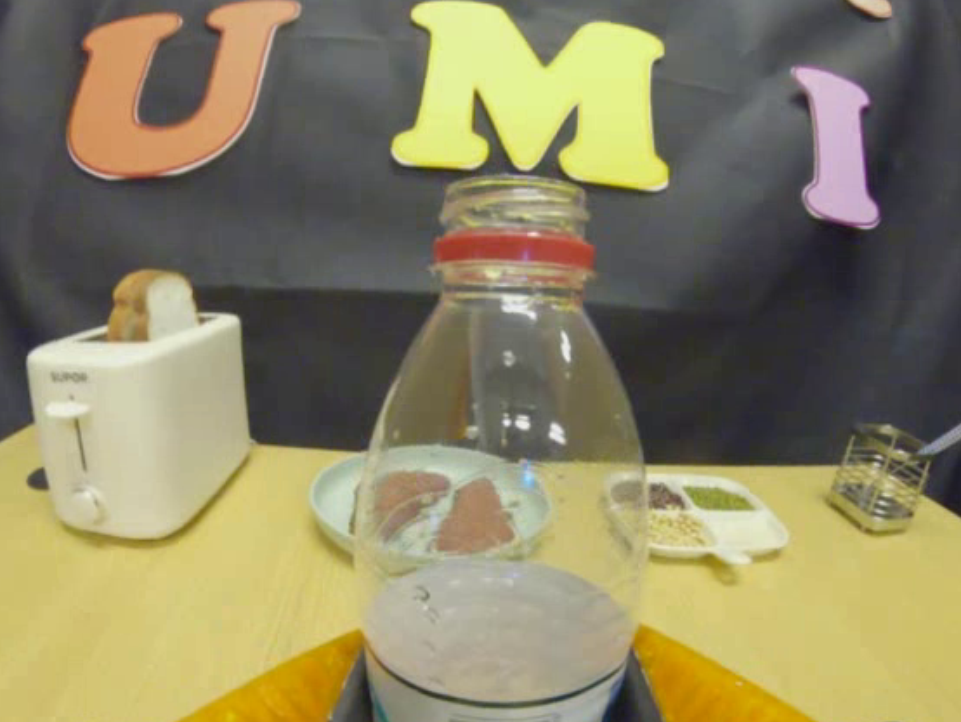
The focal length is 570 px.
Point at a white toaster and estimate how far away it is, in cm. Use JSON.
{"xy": [136, 400], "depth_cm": 33.8}
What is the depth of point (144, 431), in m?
0.35
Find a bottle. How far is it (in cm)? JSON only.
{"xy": [507, 486], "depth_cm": 9.6}
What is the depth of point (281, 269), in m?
0.59
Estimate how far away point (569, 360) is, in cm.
10.3
